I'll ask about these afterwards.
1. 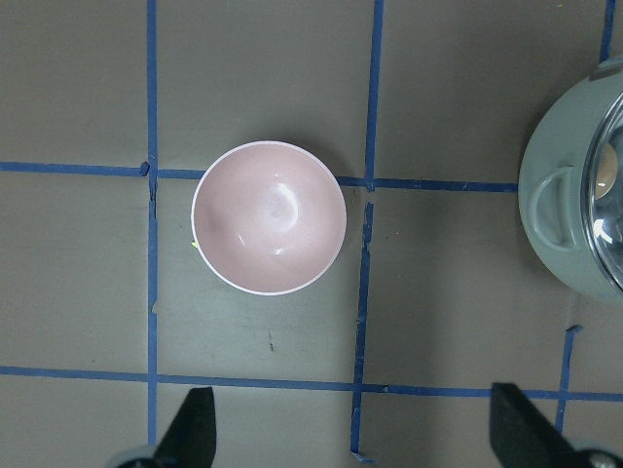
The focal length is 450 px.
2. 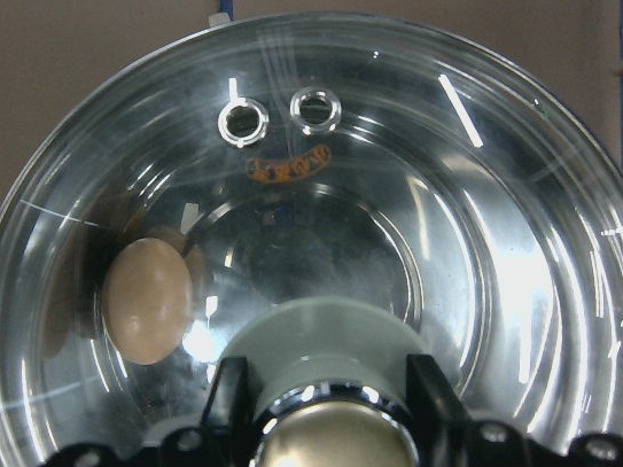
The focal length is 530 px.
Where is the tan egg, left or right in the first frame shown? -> right
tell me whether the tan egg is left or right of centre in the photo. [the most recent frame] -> left
